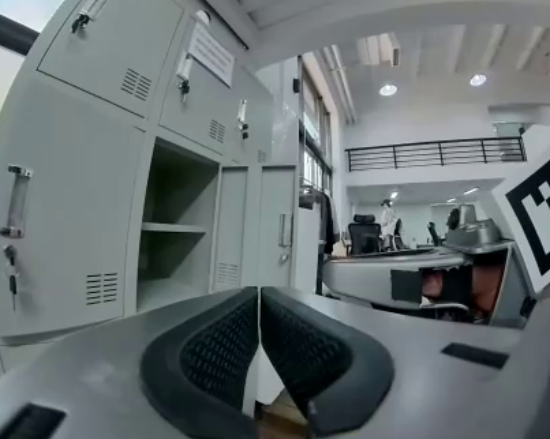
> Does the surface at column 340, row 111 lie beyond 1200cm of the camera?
No
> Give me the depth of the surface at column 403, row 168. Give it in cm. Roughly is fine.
564cm.
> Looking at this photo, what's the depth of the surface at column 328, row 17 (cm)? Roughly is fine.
I'd say 112cm.
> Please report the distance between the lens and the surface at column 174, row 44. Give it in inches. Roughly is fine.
Looks like 16in.
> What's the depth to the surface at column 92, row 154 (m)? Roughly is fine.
0.29m.
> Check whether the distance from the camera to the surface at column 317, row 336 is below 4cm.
No
